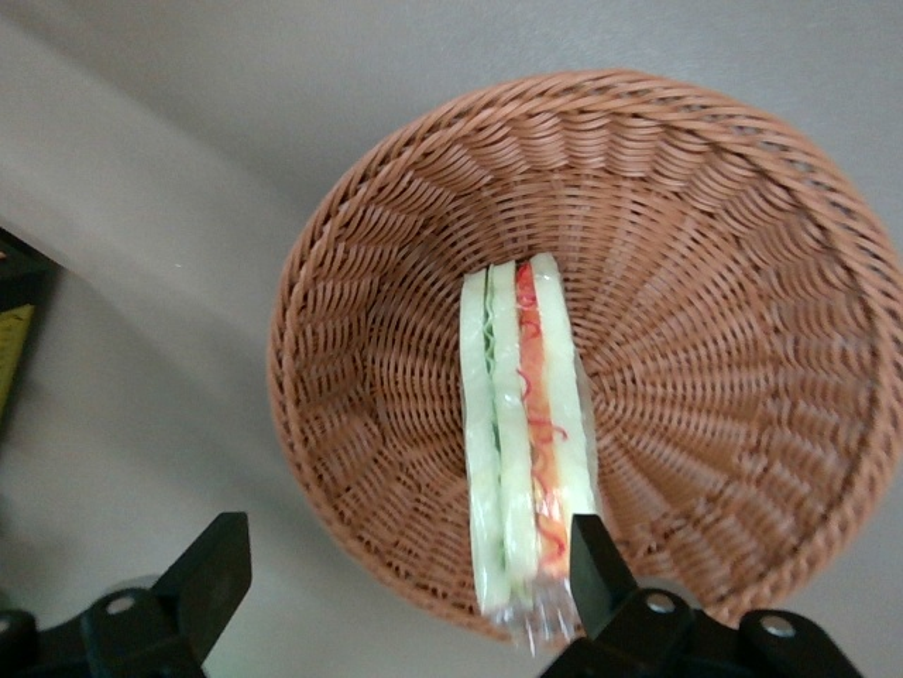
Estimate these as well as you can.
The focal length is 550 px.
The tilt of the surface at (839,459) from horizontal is 62 deg.
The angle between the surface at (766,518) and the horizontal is 59 deg.
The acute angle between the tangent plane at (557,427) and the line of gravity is 43 deg.
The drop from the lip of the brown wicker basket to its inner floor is 4.0 centimeters.
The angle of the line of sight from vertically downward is 21 deg.
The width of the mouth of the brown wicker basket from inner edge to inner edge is 27.0 centimeters.
